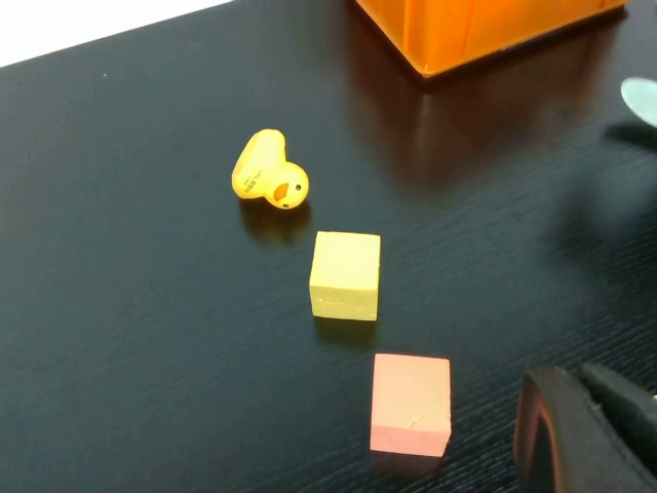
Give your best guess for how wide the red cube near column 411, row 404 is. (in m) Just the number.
0.037

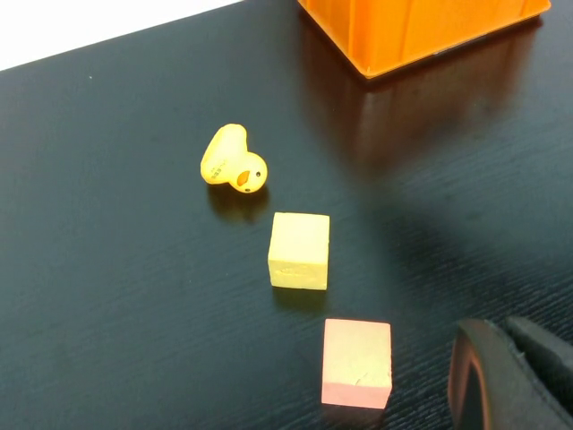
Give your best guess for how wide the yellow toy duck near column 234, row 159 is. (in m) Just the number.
0.047

